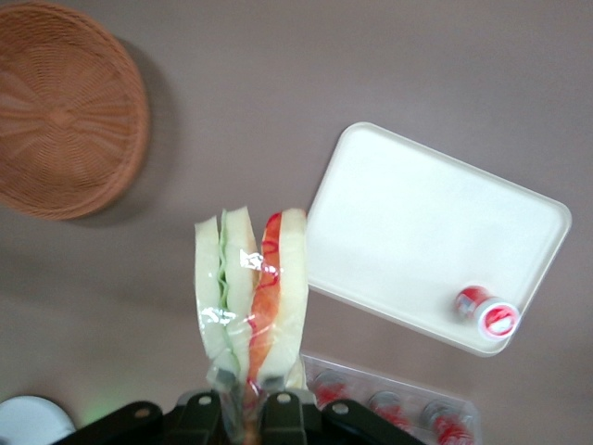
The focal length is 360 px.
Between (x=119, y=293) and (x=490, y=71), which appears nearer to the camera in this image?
(x=490, y=71)

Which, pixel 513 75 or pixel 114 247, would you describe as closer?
pixel 513 75

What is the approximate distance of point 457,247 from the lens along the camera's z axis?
0.558 m

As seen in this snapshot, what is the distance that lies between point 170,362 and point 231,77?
0.469 metres

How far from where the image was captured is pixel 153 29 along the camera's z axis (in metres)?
0.528

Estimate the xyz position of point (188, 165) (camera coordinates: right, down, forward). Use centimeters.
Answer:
(-17.1, -9.6, 55.5)

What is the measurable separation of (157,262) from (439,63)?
52.8cm

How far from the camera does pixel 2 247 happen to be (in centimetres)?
58.2

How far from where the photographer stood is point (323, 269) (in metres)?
0.570

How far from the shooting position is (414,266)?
1.853ft

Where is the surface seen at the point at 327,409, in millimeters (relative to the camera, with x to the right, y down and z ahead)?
(9, 55, 108)

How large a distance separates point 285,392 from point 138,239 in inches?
20.57

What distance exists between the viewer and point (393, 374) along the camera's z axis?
1.937 ft

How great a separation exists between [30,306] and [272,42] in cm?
57.9

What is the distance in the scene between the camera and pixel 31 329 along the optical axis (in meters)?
0.600

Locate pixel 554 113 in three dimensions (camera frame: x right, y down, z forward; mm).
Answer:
(378, -168, 528)

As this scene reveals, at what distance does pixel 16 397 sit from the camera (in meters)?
0.617

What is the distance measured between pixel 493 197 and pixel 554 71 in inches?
7.79

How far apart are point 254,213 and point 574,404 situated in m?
0.607

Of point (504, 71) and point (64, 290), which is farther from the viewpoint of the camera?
point (64, 290)

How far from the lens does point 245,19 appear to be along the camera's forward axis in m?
0.523
